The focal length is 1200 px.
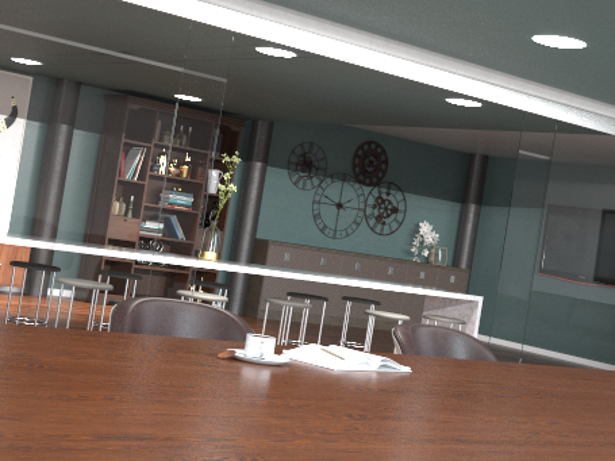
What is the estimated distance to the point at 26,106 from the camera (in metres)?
5.11

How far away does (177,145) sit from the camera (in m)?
5.56

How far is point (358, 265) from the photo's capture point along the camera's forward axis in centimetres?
1326

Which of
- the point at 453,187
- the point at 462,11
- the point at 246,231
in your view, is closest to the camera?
the point at 462,11

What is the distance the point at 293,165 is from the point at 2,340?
425 inches

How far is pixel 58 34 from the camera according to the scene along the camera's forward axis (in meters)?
5.16

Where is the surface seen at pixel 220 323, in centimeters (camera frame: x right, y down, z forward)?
(-24, 26, 335)

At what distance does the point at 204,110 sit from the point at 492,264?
9196 mm

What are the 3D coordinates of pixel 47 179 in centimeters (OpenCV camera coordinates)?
(-111, -22, 519)

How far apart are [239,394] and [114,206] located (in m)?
3.35

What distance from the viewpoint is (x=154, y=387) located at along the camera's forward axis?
6.81ft

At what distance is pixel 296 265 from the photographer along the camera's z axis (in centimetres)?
1278

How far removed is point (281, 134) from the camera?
13.0 m

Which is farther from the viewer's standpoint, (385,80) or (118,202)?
(385,80)

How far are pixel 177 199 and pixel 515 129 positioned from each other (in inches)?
173

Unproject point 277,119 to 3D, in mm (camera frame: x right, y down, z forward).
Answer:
(-293, -1105, 11961)

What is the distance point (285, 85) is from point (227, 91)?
46.7 inches

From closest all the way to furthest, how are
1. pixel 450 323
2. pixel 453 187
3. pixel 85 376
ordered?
pixel 85 376
pixel 450 323
pixel 453 187

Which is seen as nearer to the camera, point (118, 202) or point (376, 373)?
point (376, 373)

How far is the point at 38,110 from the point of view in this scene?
514cm

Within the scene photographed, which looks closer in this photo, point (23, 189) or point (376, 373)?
point (376, 373)

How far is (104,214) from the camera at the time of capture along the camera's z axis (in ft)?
17.6

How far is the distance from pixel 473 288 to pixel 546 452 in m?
12.7
